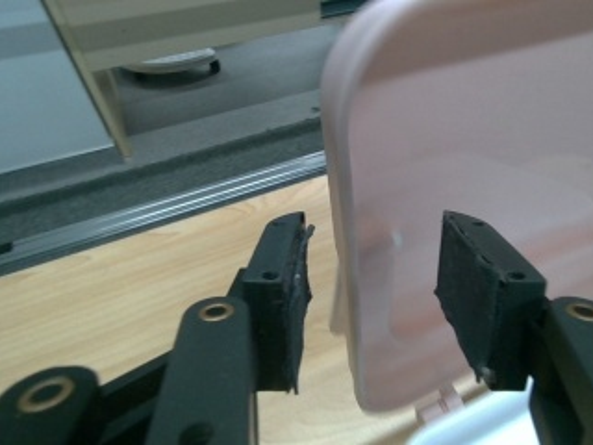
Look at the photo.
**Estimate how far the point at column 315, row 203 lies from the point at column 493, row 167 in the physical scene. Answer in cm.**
Looks like 27.7 cm.

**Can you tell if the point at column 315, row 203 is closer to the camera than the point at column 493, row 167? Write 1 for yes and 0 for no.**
0

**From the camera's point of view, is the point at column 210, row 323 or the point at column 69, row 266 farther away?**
Farther: the point at column 69, row 266

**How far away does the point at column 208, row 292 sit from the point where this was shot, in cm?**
The depth is 37.1 cm.

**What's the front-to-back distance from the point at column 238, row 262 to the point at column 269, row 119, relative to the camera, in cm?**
Close to 120.2 cm.

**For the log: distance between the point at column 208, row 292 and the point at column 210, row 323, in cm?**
About 31.4 cm, straight-line.

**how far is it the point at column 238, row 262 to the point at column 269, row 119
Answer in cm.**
Around 128.2 cm.

